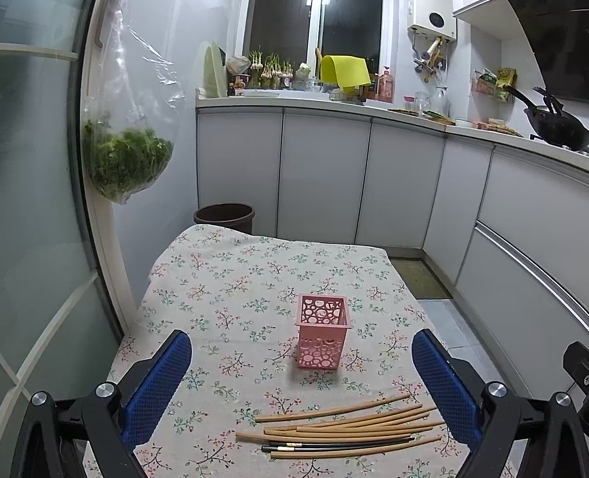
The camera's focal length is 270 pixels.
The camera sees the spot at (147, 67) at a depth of 29.2 cm.
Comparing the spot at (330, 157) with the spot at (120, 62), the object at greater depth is the spot at (330, 157).
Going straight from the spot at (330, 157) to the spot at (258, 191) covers 37.0 cm.
